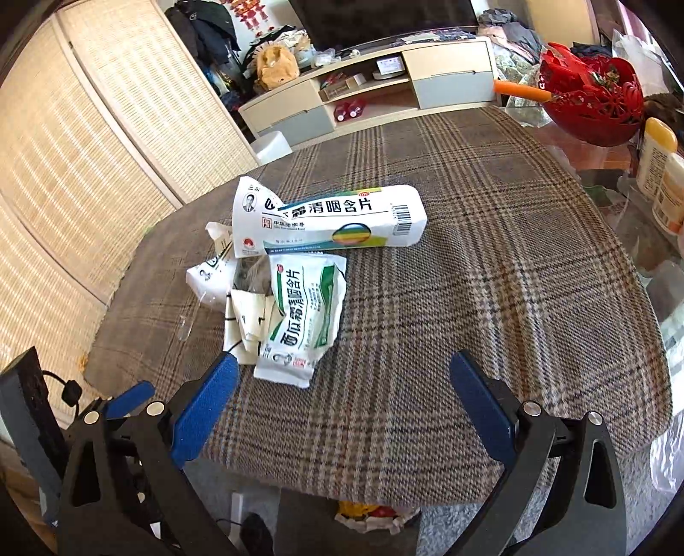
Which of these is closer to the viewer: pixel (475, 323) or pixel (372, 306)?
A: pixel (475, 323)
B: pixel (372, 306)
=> A
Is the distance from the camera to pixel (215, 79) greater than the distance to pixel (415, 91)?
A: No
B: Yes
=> B
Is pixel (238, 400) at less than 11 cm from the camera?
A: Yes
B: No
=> B
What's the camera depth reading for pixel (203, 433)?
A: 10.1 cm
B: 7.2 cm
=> B
